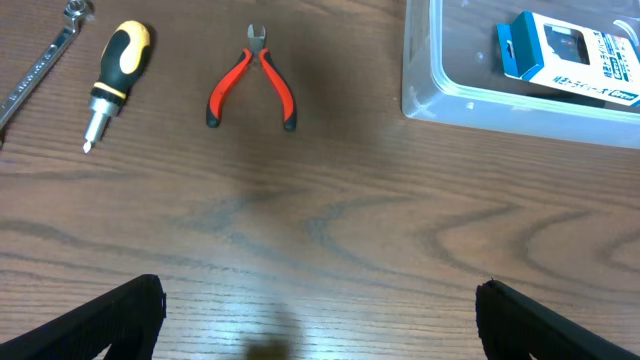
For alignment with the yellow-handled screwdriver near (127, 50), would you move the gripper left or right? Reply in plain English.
Measured against the claw, the yellow-handled screwdriver near (127, 50) lies left.
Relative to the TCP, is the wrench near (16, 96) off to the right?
nope
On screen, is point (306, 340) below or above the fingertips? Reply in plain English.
In the picture, point (306, 340) is below the fingertips.
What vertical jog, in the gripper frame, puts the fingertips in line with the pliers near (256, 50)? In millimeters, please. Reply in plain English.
The TCP, moving up or down in the gripper frame to center on the pliers near (256, 50), needs to go 47 mm up.
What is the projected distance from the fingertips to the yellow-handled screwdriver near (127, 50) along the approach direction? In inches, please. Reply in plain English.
The forward distance from the fingertips along the approach axis to the yellow-handled screwdriver near (127, 50) is 8.7 in.
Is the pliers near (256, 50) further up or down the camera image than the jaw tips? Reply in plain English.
In the camera image, the pliers near (256, 50) appears further up.
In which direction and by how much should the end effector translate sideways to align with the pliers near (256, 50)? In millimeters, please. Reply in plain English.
The lateral shift required before the jaws line up with the pliers near (256, 50) is 64 mm left.
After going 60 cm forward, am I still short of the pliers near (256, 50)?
nope
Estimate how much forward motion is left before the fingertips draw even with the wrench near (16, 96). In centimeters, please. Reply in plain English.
The forward distance from the fingertips along the approach axis to the wrench near (16, 96) is 20.6 cm.
